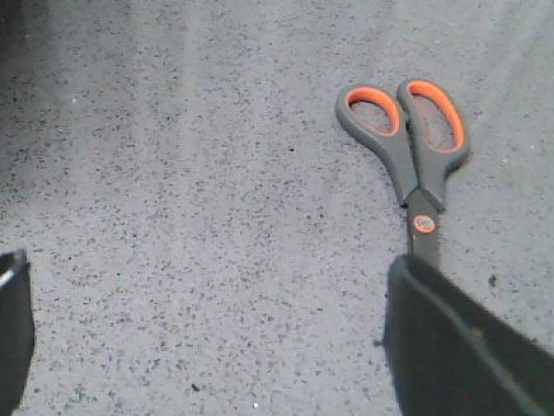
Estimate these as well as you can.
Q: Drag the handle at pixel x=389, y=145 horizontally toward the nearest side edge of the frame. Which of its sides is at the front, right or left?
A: Right.
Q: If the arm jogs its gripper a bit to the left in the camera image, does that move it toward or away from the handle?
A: Away from.
